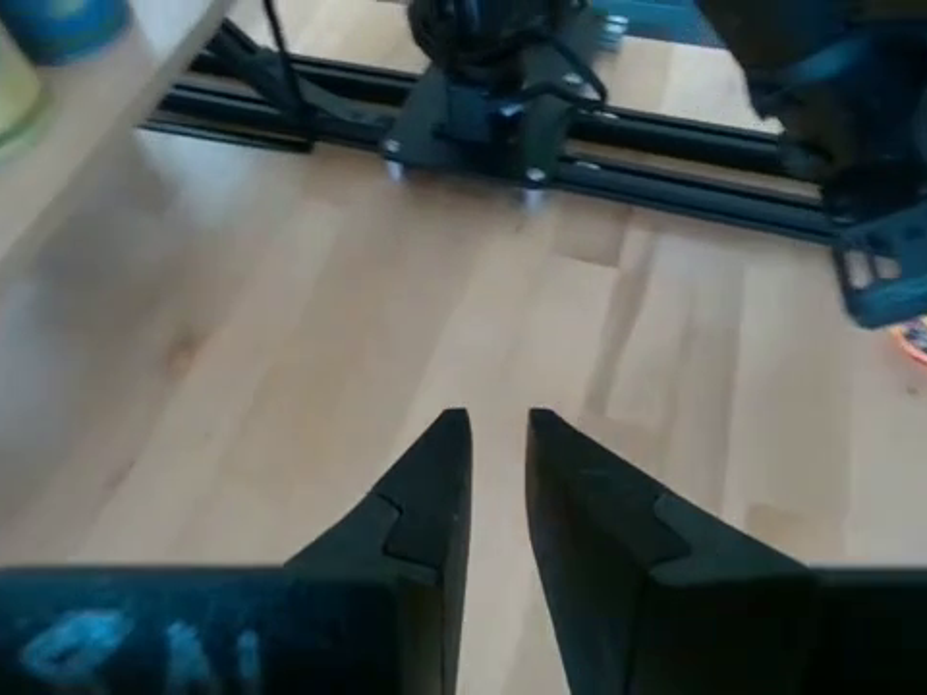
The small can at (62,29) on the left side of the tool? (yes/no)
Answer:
Yes.
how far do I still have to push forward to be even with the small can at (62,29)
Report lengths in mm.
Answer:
About 242 millimeters.
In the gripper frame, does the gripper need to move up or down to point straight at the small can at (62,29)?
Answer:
Up.
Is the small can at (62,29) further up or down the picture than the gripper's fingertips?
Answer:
Up.
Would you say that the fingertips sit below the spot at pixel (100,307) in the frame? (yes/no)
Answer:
Yes.
